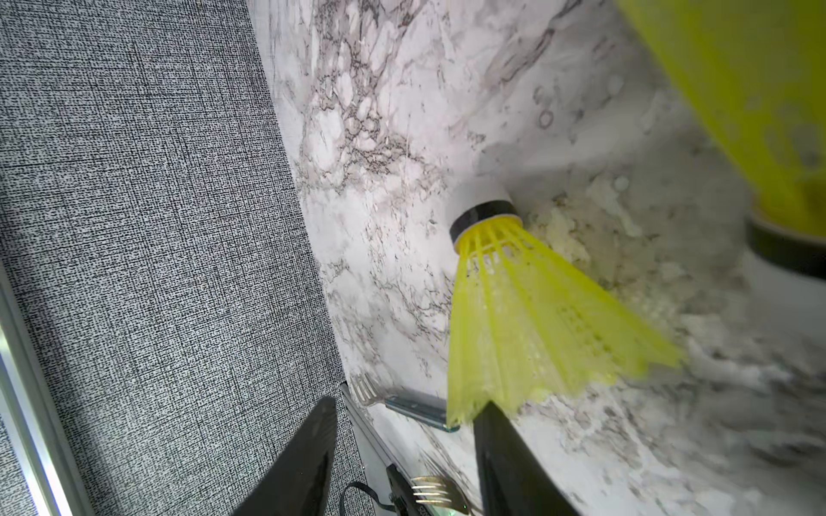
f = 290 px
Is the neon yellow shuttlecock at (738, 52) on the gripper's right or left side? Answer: right
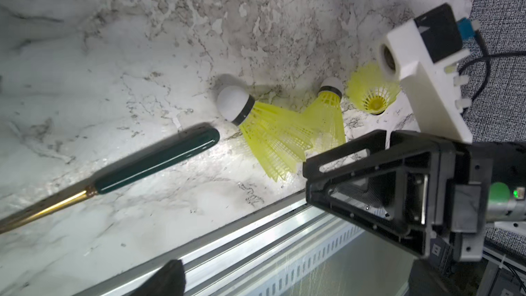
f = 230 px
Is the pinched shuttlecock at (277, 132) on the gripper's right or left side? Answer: left
